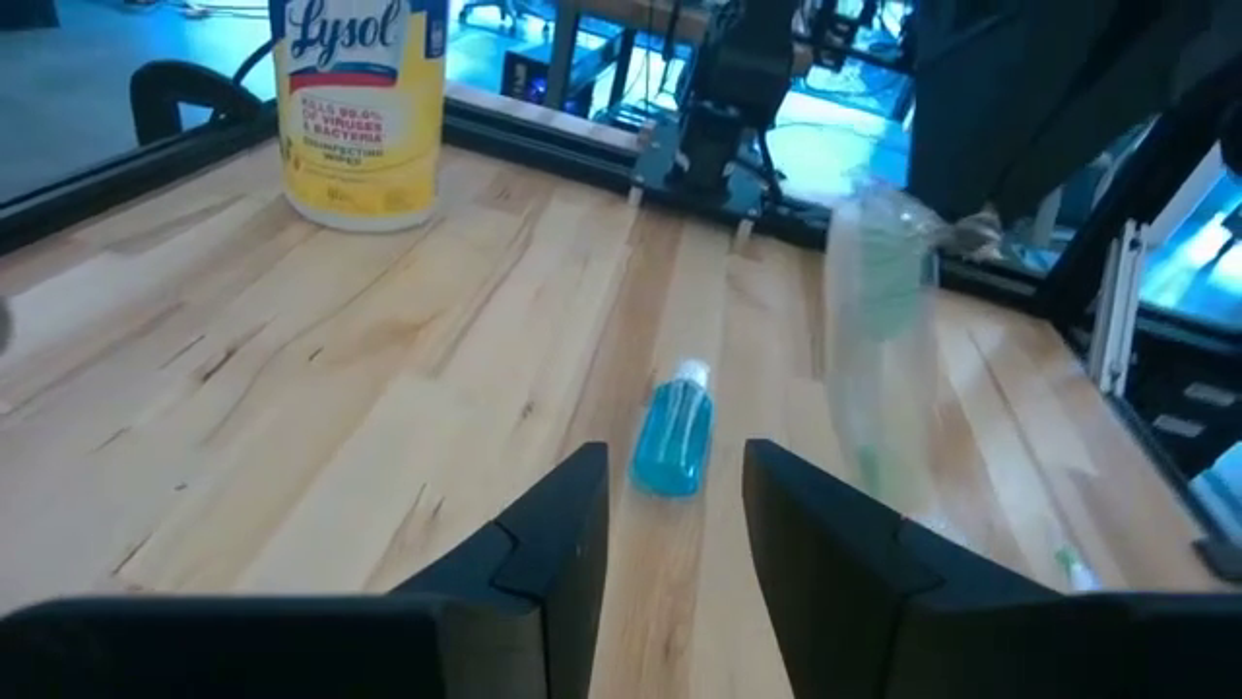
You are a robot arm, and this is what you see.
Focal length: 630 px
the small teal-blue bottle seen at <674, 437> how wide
3.5 cm.

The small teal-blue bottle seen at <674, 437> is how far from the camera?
32.2 cm.

